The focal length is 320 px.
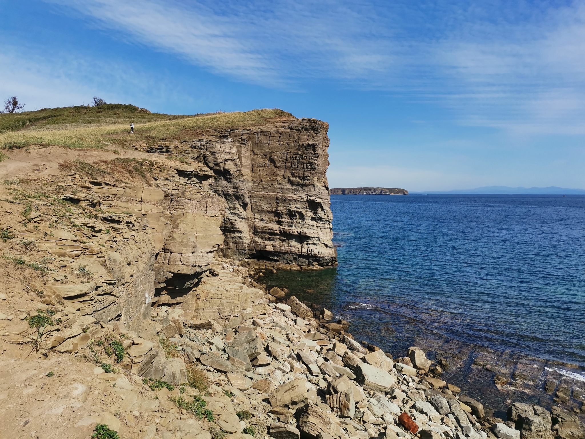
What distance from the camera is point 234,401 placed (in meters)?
11.1

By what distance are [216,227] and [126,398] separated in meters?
16.0

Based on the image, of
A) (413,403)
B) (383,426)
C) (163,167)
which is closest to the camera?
(383,426)

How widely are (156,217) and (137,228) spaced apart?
4178 mm

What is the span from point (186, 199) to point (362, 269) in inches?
1015

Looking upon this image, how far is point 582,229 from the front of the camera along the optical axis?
3083 inches

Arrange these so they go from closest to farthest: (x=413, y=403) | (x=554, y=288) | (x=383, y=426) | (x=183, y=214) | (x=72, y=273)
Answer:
(x=72, y=273)
(x=383, y=426)
(x=413, y=403)
(x=183, y=214)
(x=554, y=288)

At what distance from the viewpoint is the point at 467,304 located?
30250 millimetres

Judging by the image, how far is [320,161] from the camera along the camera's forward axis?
4112 cm

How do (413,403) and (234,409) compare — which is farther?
(413,403)

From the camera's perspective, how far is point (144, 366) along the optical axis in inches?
362

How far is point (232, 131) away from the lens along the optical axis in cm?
4053

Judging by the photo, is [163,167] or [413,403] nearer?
[413,403]

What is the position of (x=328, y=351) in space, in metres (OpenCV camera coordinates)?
(2.20, 8.20, 19.95)

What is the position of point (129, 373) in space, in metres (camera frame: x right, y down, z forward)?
(-4.32, 4.09, 8.54)

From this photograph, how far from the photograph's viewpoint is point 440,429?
14180 mm

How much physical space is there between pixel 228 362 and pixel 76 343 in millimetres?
7317

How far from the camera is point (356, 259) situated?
151 ft

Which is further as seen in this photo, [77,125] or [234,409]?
[77,125]

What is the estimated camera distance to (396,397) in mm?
15977

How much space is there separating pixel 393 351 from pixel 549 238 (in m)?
60.1

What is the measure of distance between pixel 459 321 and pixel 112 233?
87.1ft

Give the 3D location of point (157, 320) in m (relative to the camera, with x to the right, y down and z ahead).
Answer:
(-7.00, 5.24, 16.72)
